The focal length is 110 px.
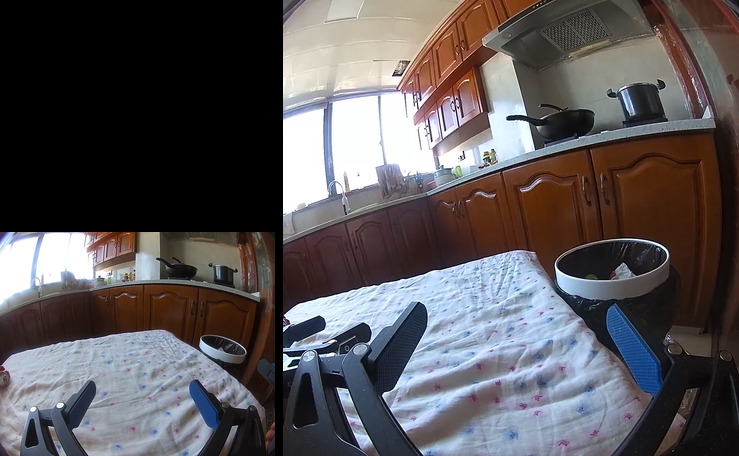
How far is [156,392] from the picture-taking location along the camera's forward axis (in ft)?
0.66

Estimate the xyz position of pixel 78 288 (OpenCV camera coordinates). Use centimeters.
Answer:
(-90.8, -83.6, 143.5)

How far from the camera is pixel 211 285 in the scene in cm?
54.6

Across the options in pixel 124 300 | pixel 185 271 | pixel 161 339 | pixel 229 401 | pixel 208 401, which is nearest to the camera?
pixel 208 401

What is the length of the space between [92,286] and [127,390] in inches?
68.27

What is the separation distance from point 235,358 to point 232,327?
48.5 cm

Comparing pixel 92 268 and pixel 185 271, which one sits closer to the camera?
pixel 185 271

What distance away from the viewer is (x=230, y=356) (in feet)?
0.83

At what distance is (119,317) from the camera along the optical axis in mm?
1132

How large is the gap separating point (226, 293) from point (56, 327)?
1631 millimetres

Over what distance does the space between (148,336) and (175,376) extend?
10.25 inches

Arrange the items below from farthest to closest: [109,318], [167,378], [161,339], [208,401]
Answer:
1. [109,318]
2. [161,339]
3. [167,378]
4. [208,401]

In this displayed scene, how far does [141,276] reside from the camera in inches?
44.75

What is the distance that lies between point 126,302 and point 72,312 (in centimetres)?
72.7

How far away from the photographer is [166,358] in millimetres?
307

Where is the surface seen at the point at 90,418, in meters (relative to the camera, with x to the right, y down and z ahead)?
(-0.075, 0.116, 0.144)

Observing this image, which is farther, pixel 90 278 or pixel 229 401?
pixel 90 278

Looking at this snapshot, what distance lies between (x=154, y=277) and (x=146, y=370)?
3.609 feet

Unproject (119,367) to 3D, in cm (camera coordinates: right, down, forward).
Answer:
(-4.3, 5.6, 27.6)

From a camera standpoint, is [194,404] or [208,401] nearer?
[208,401]

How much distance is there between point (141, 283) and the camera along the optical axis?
2.857 ft

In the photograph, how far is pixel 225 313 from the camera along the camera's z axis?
0.57 m

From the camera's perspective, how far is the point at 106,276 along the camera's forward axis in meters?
1.73
